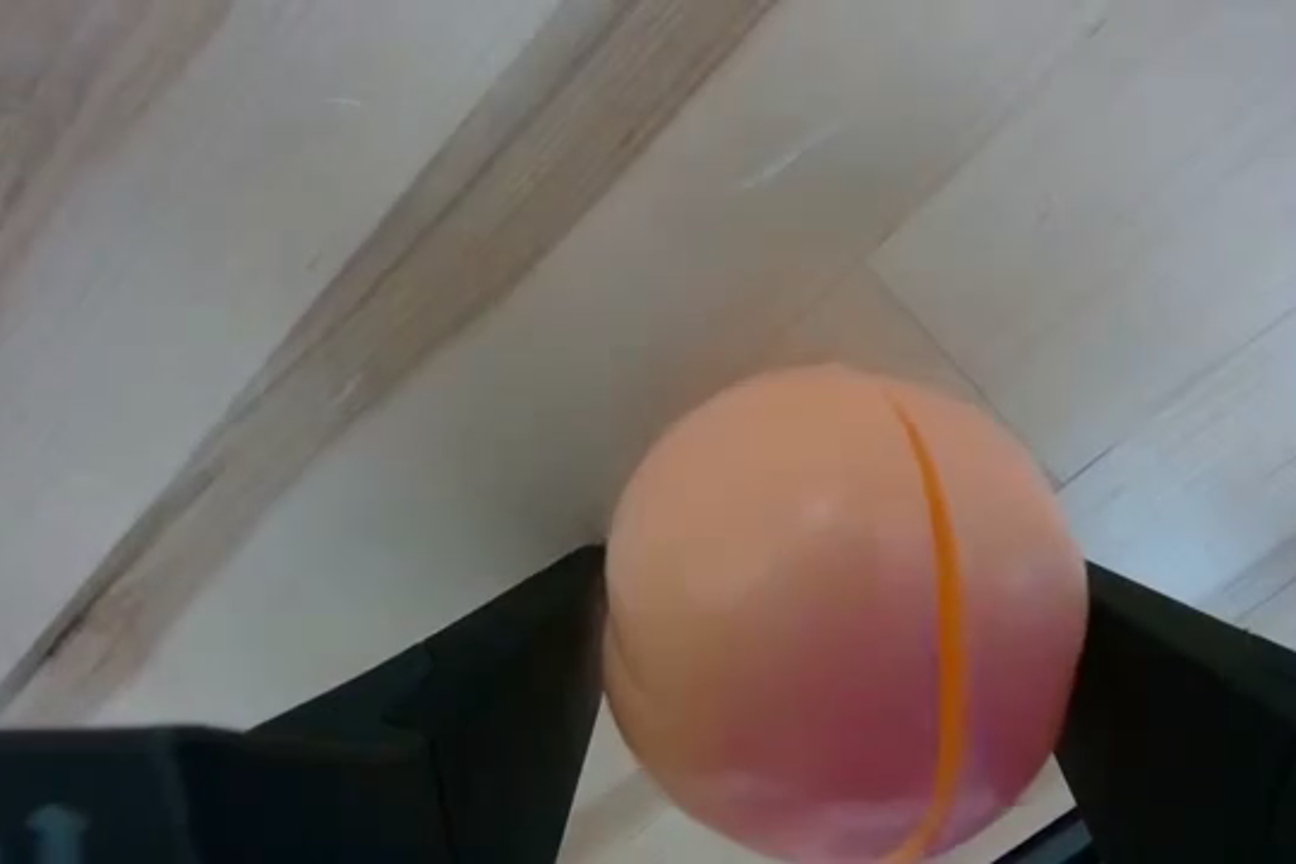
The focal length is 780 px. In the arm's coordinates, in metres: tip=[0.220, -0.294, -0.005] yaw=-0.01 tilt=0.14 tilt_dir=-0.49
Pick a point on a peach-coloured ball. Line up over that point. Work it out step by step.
Peach-coloured ball: at (769, 661)
Going straight down, the gripper lands at: (804, 576)
Error right in the image ≈ -0.010 m
Error up in the image ≈ 0.010 m (measured in the arm's xy plane; from this camera angle, the point appears below the landing spot)
Image right, in the arm's axes = (cos(yaw), sin(yaw)) = (cos(-0.01), sin(-0.01)) = (1.000, -0.010)
Image up, in the arm's axes = (-sin(yaw), cos(yaw)) = (0.010, 1.000)
Move = error right * image right + error up * image up = -0.010 * (1.000, -0.010) + 0.010 * (0.010, 1.000) = (-0.010, 0.010) m
Target = tip + move = (0.220, -0.294) + (-0.010, 0.010) = (0.210, -0.284) m
Distance to move = sqrt((-0.010)^2 + 0.010^2) = 0.014 m
Already lined up (within 0.02 m)? 0.014 < 0.02, so yes
